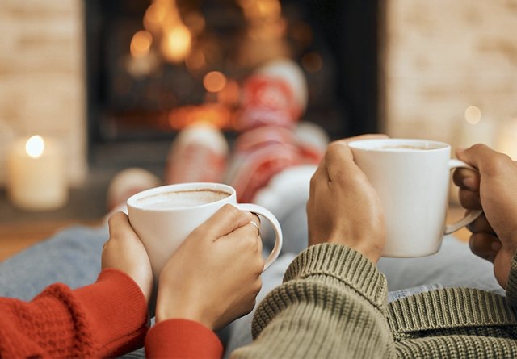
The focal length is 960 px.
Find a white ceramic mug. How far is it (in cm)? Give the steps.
Position in the image: (185, 216)
Endpoints: (130, 219), (271, 213)
Span in pixels = √((271 − 130)² + (219 − 213)²) = 141 px
Real span ≈ 11.0 cm
Distance = focal length × real span / span in pixels = 960 × 11.0 / 141 = 74.9 cm
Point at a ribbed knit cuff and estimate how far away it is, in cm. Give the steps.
Position in the image: (341, 270)
Endpoints: (296, 256), (386, 285)
Span in pixels = √((386 − 296)² + (285 − 256)²) = 95 px
Real span ≈ 7.3 cm
Distance = focal length × real span / span in pixels = 960 × 7.3 / 95 = 73.8 cm
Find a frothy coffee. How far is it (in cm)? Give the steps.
Position in the image: (182, 198)
Endpoints: (138, 203), (229, 194)
Span in pixels = √((229 − 138)² + (203 − 194)²) = 91 px
Real span ≈ 7.6 cm
Distance = focal length × real span / span in pixels = 960 × 7.6 / 91 = 80.2 cm
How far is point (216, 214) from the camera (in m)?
0.75
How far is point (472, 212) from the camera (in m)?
0.87
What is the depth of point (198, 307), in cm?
72.6
